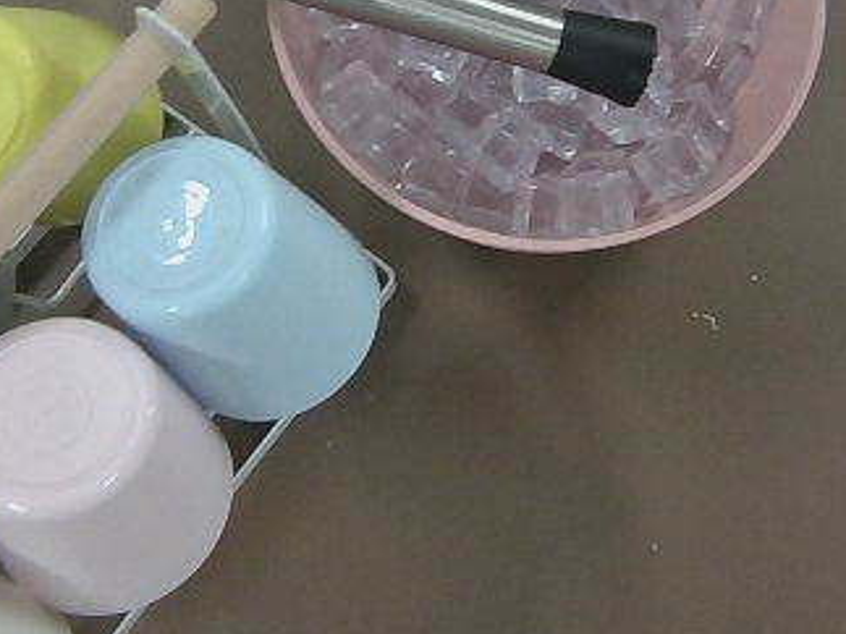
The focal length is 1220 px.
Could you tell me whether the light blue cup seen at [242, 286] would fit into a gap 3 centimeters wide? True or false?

false

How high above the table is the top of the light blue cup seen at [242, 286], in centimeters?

16.0 centimeters

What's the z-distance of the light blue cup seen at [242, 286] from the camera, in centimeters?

33.5 centimeters

